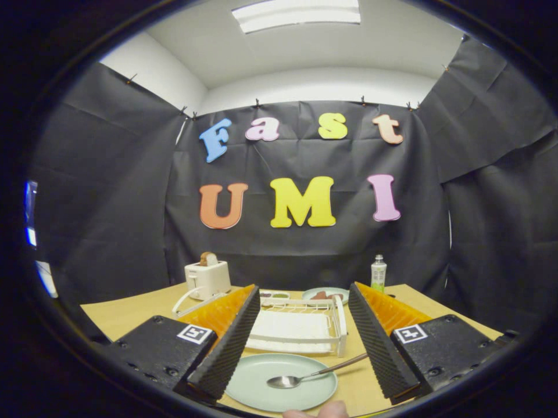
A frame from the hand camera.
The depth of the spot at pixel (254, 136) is 111.0cm.
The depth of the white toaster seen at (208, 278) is 62.9cm.
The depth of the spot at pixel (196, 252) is 100.8cm.
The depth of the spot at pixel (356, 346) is 27.9cm.
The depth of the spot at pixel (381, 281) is 57.5cm.
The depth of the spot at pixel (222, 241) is 101.9cm.
